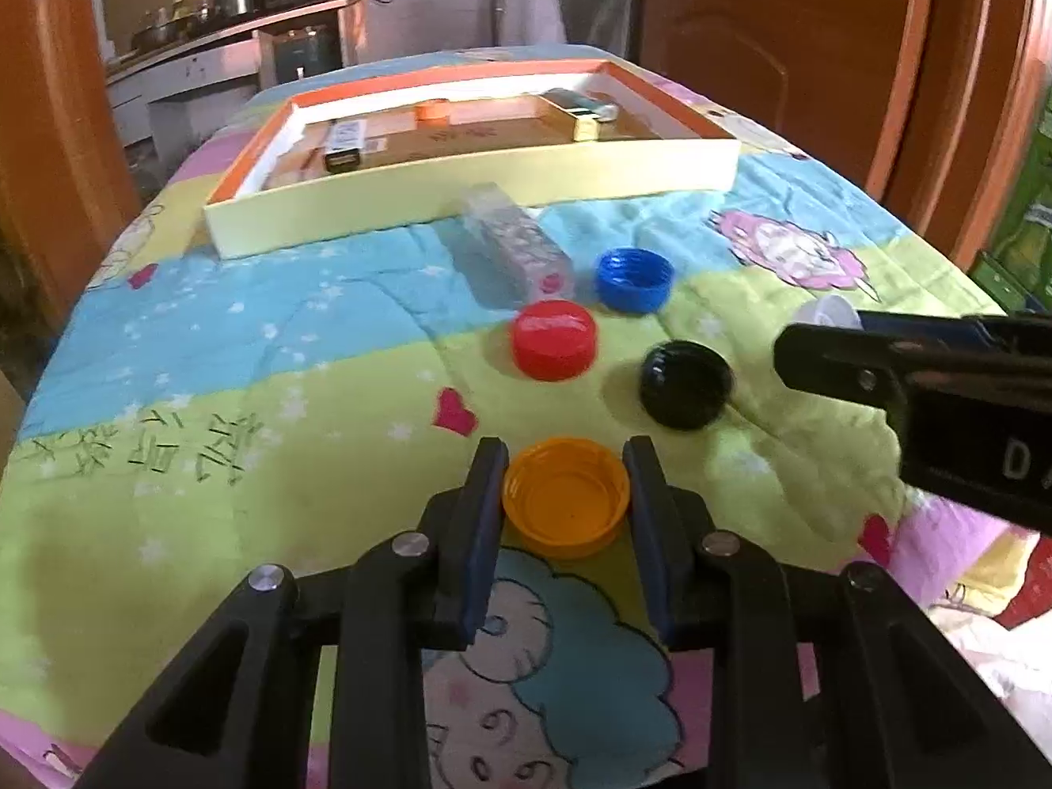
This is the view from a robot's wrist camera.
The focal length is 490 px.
the red cap near (556,339) is the destination; in depth from the camera, the orange bottle cap near (566,506) goes farther
The vertical direction in the picture that takes the orange bottle cap near (566,506) to the black cap near (685,385) is up.
In order to be centred horizontally, the black cap near (685,385) would have to be shifted to the left.
Going from the black cap near (685,385) to the red cap near (556,339) in camera left/right, up/down and forward/back terms: 4.0cm to the left, 1.4cm up and 1.3cm forward.
